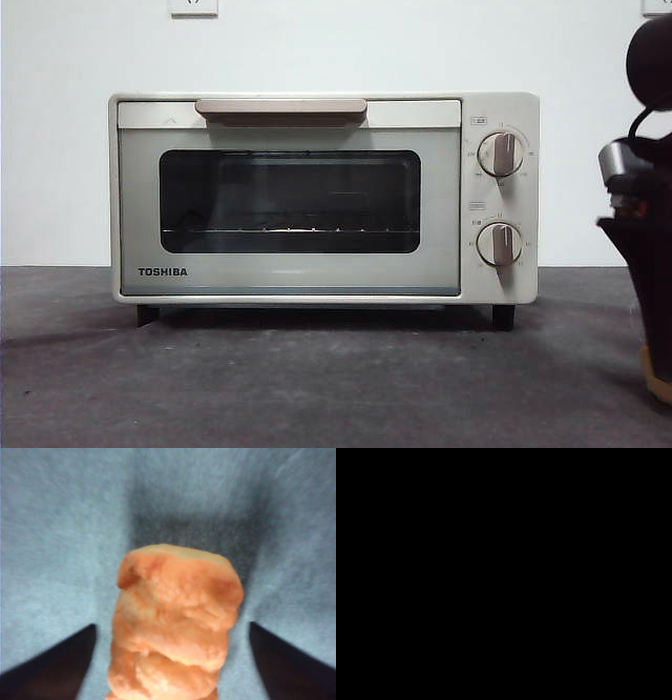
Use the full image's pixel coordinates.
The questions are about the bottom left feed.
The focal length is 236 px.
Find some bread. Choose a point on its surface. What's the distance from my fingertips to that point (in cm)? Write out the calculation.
Where the fingertips would meet: pixel (174, 630), depth ≈ 12.3 cm
Bread: pixel (176, 632), depth ≈ 8.7 cm
Forward = object depth - fingertip depth = 8.7 - 12.3 = -3.6 cm
Right of the fingertips ≈ 0.0 cm
Down from the fingertips ≈ -0.8 cm
Total distance = √(forward² + right² + down²) = √((-3.6)² + 0.0² + (-0.8)²) = 3.7 cm
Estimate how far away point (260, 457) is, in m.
0.108
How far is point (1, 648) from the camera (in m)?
0.176
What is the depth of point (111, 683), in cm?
10.0
